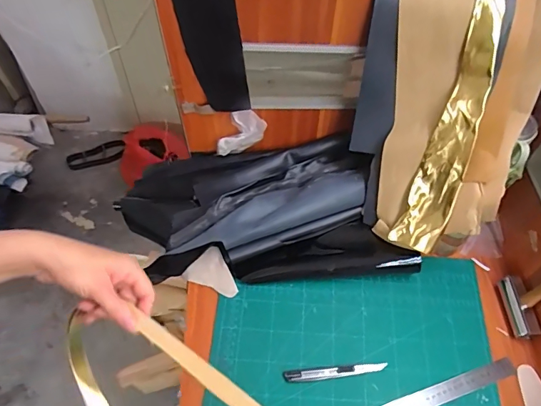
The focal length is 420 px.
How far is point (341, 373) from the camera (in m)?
0.646
